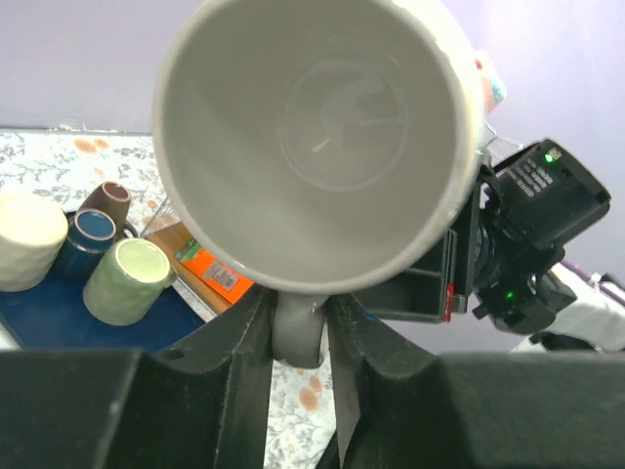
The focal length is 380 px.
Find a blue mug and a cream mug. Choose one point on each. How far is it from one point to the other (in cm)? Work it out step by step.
Blue mug: at (90, 239), depth ≈ 47.0 cm
Cream mug: at (317, 129), depth ≈ 12.4 cm
Gap in the image plane ≈ 27.2 cm
Depth gap = 47.0 - 12.4 = 34.6 cm
Distance = √(gap in the image plane² + depth gap²) = √(27.2² + 34.6²) = 44.0 cm
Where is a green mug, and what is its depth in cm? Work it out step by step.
Pixel: (133, 273)
Edges: (97, 317), (157, 246)
Size in the image = √((157 - 97)² + (317 - 246)²) = 93 px
Real size ≈ 11.6 cm
Depth = focal length × real size / size in the image = 380 × 11.6 / 93 = 47.4 cm
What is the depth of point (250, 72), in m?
0.11
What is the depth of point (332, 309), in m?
0.12
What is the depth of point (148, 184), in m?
0.75
